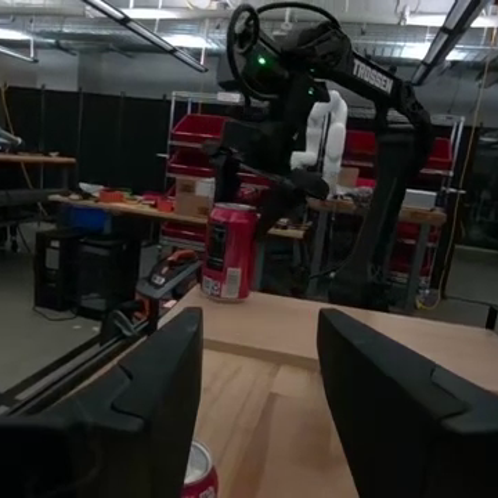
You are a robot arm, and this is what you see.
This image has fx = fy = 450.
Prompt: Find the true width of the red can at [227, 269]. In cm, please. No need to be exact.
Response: roughly 6 centimeters

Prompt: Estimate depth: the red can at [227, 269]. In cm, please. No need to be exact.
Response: roughly 56 centimeters

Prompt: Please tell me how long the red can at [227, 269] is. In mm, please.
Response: roughly 122 millimeters

